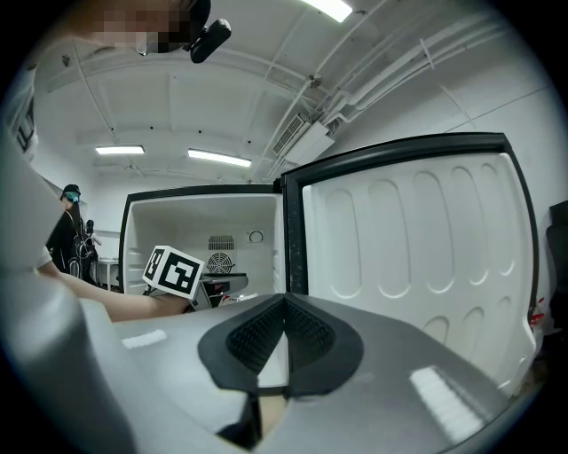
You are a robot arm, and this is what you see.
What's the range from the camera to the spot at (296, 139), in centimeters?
Approx. 208.6 centimeters
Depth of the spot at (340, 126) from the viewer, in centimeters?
Approx. 196.8 centimeters
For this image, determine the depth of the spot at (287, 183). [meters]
Approx. 0.217 meters
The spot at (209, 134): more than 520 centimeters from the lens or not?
Nope
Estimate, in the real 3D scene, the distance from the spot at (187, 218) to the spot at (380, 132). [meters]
Approx. 2.463 meters
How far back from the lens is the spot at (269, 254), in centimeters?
Approx. 44.0 centimeters
